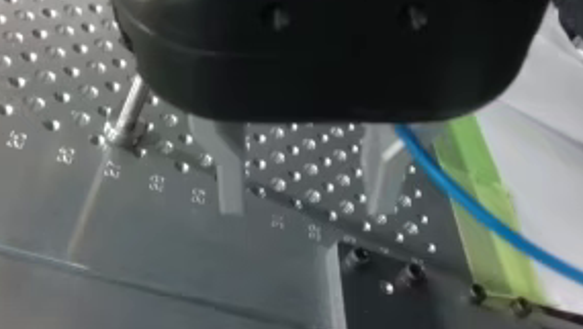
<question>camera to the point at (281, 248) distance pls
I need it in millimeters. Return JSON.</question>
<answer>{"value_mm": 283}</answer>
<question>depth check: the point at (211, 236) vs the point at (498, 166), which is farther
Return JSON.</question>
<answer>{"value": "point at (498, 166)"}</answer>
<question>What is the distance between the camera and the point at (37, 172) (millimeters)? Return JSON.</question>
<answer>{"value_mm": 247}</answer>
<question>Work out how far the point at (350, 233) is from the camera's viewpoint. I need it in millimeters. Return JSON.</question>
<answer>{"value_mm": 312}</answer>
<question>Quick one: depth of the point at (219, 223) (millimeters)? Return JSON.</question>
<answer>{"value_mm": 275}</answer>
